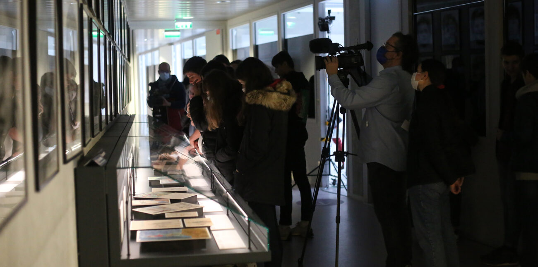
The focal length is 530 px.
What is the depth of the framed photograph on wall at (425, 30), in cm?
515.2
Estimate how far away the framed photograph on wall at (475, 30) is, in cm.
451.2
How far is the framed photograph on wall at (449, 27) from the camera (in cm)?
482.4
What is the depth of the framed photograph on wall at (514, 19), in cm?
413.7
